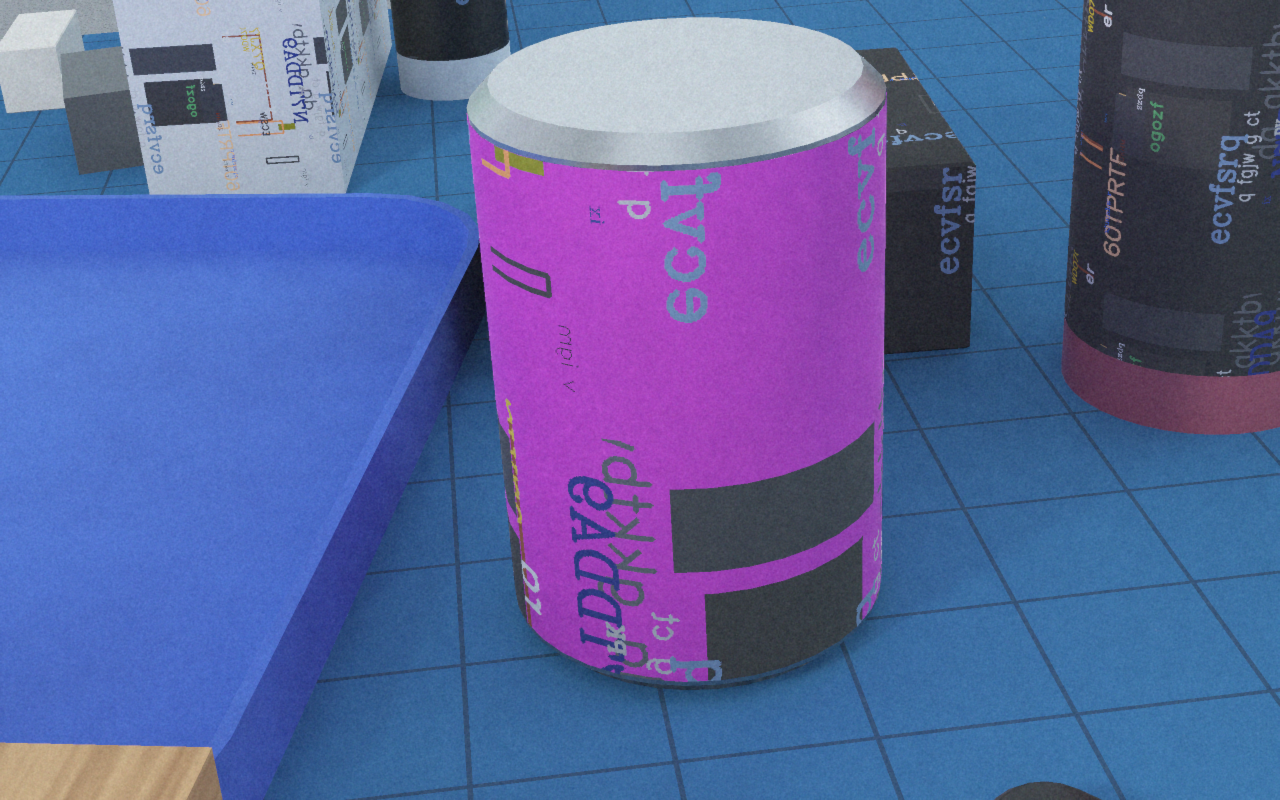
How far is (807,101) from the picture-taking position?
0.976ft

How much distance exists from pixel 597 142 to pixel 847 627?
4.34 inches

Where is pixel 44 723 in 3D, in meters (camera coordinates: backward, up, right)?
(-0.335, -0.060, -0.111)

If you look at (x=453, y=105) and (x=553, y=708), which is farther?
(x=453, y=105)

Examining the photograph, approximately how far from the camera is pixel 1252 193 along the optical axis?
1.266ft

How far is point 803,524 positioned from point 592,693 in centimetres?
5.3

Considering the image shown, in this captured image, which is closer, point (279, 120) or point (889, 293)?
point (889, 293)

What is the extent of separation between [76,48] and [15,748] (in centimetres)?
52.5

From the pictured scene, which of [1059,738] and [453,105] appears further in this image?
[453,105]

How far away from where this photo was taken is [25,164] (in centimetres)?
62.4

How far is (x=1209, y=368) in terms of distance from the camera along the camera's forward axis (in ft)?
1.332

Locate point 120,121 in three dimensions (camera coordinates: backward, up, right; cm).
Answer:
(-60.8, 9.4, -17.6)

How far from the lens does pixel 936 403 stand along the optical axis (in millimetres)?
434

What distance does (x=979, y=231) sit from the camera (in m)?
0.527

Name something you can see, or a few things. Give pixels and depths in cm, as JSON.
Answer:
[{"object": "block", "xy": [100, 110], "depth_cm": 60.5}]

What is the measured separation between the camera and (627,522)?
1.046ft

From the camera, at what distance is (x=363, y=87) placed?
2.091 feet

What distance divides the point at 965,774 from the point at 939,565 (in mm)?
66
